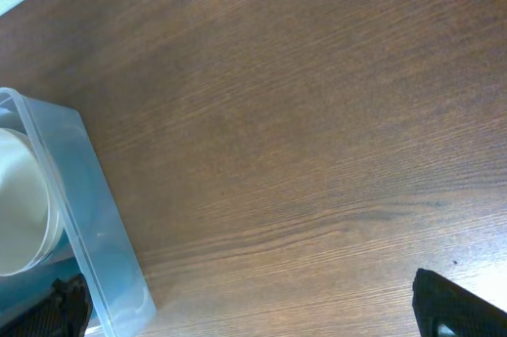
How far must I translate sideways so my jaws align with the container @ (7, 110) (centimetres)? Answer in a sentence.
The side-to-side move that centers the gripper on the container @ (7, 110) is 26.2 centimeters left.
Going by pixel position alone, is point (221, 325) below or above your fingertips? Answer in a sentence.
Point (221, 325) appears below the fingertips in the picture.
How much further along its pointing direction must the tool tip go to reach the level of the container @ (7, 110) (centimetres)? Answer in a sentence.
The along-axis distance from the fingertips to the container @ (7, 110) works out to 27.1 centimeters.
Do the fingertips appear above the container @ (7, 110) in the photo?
No.
